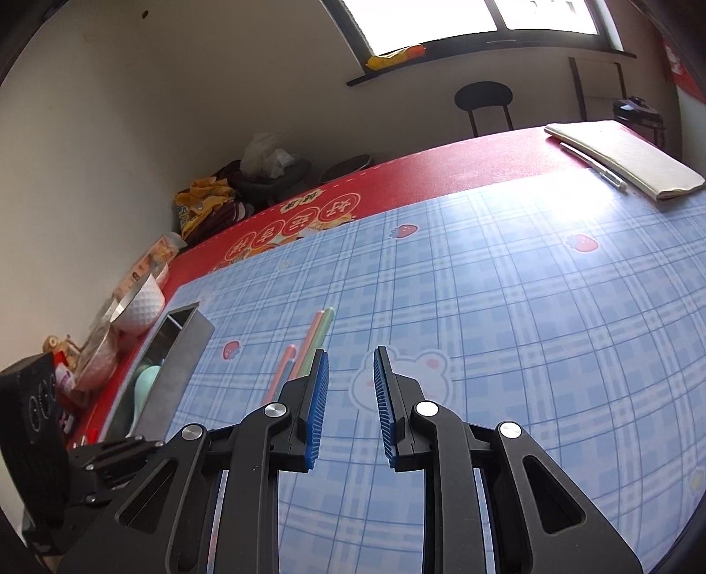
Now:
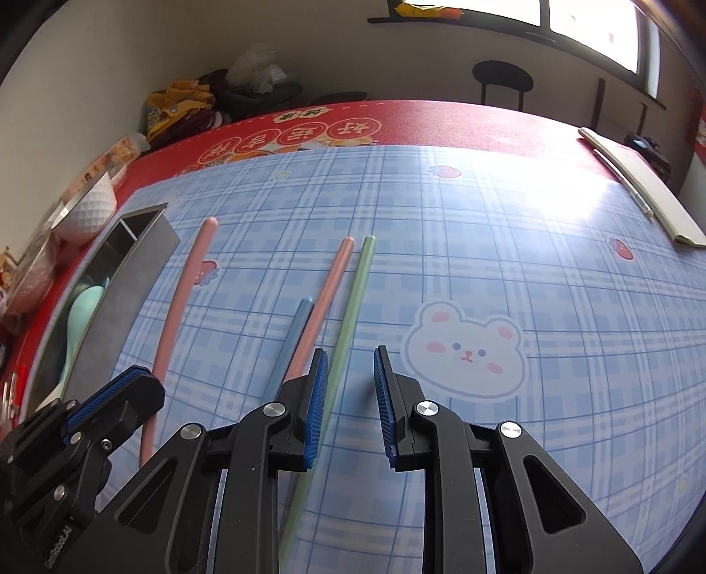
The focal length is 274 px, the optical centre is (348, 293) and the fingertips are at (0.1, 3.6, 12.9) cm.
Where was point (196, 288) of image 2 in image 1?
[226, 361]
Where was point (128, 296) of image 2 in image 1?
[179, 371]
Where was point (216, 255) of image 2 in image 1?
[239, 336]
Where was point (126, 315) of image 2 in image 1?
[178, 384]
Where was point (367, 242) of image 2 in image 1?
[334, 311]
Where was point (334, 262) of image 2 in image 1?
[309, 331]
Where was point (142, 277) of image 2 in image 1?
[188, 357]
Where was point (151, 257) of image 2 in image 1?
[193, 341]
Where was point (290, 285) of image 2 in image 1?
[283, 352]
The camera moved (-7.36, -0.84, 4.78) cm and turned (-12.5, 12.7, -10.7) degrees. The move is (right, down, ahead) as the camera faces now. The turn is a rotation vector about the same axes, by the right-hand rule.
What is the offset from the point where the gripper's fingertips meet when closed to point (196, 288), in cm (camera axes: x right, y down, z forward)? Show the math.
In image 1: (226, 361)
Lens distortion: large, but it mostly cancels out here
Corrected for the turn = (226, 361) rotated by (12.5, -12.7, 10.7) degrees = (141, 273)
Shift in x = 141 - 196 = -55 px
Pixels from centre = 141 - 348 = -207 px
Depth = (focal length * move right - pixels from centre * move ahead) / shift = (274 * (-7.36) - (-207) * 4.78) / (-55) = (-2016.64 - (-989.46)) / (-55) = -1027.18 / (-55) = 18.7 cm
Right of the camera: about -11.7 cm
Down from the camera: about -0.4 cm
Offset = (right, down, depth) - fingertips = (-11.7, -0.4, 18.7) - (0.1, 3.6, 12.9) = (-11.8, -4.0, 5.8) cm
Would the fingertips close on that exact spot? no
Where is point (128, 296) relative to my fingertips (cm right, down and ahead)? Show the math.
In image 1: (179, 371)
Lens distortion: too large to triangulate
Depth: about 16.4 cm
Right of the camera: about -17.4 cm
Down from the camera: about 0.3 cm
Offset = (right, down, depth) - fingertips = (-17.4, 0.3, 16.4) - (0.1, 3.6, 12.9) = (-17.5, -3.3, 3.5) cm
Would the fingertips close on that exact spot? no
